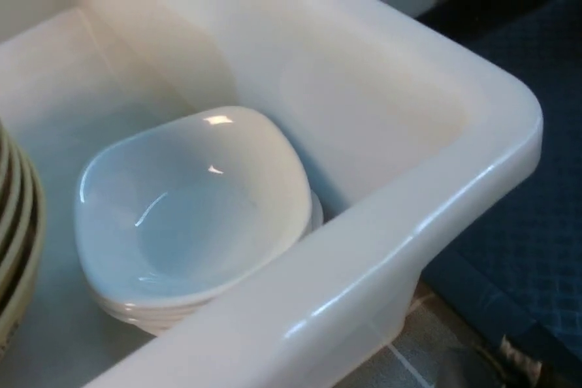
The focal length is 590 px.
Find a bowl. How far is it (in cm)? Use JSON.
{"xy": [193, 194], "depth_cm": 34.4}
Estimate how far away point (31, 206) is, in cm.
28.3
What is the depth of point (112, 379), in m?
0.161
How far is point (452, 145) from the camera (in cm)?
19.4
